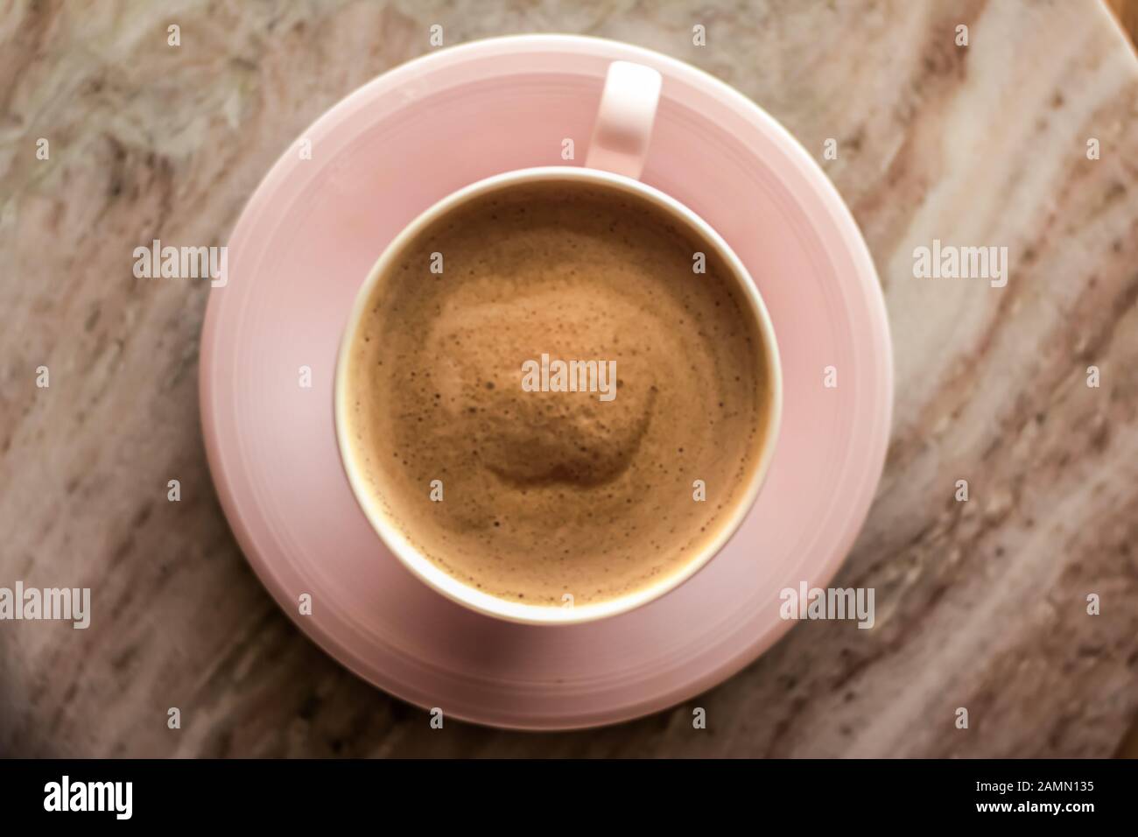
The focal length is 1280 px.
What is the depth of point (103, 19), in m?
0.297
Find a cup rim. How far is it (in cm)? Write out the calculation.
Position in the image: (455, 583)
Endpoints: (476, 610), (636, 180)
Size in the image = √((636 - 476)² + (610 - 180)²) = 459 px
Real size ≈ 8.8 cm
Depth = focal length × real size / size in the image = 1280 × 8.8 / 459 = 24.5 cm
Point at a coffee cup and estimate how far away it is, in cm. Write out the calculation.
Position in the image: (516, 408)
Endpoints: (497, 617), (643, 66)
Size in the image = √((643 - 497)² + (617 - 66)²) = 570 px
Real size ≈ 11.2 cm
Depth = focal length × real size / size in the image = 1280 × 11.2 / 570 = 25.2 cm
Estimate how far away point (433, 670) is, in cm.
27.9
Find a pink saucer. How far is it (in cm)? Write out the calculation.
Position in the image: (314, 303)
Endpoints: (206, 332), (888, 423)
Size in the image = √((888 - 206)² + (423 - 332)²) = 688 px
Real size ≈ 14.7 cm
Depth = focal length × real size / size in the image = 1280 × 14.7 / 688 = 27.3 cm
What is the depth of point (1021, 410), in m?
0.307
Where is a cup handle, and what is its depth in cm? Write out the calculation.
Position in the image: (625, 120)
Endpoints: (614, 172), (637, 64)
Size in the image = √((637 - 614)² + (172 - 64)²) = 110 px
Real size ≈ 2.1 cm
Depth = focal length × real size / size in the image = 1280 × 2.1 / 110 = 24.4 cm
